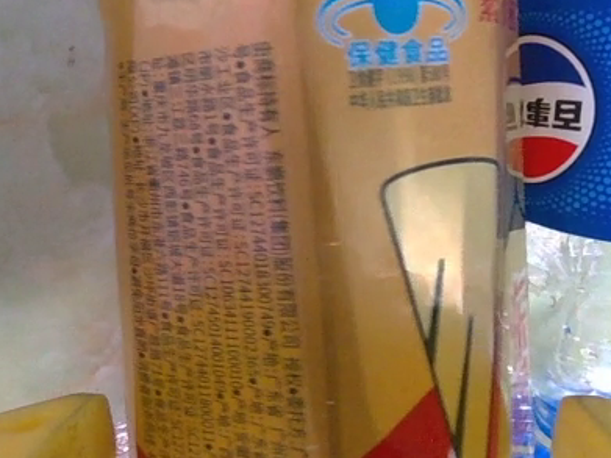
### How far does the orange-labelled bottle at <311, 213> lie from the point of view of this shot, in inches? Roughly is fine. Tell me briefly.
Depth: 3 inches.

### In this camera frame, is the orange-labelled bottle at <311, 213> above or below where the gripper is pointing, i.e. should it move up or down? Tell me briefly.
Shift up.

